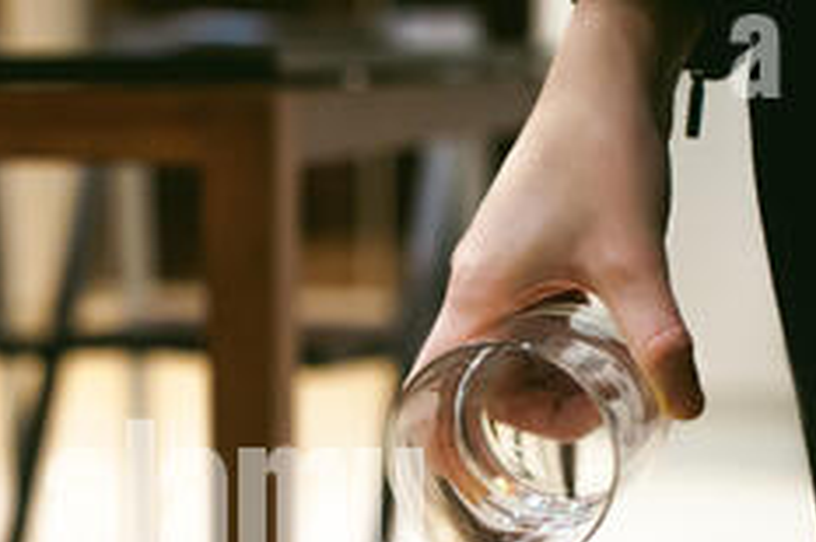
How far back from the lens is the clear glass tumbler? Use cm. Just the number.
116.4
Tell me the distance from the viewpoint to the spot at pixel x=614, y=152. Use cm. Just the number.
113.5
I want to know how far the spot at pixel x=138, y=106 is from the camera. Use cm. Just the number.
171.2
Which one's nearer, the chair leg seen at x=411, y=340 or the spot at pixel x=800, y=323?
spot at pixel x=800, y=323
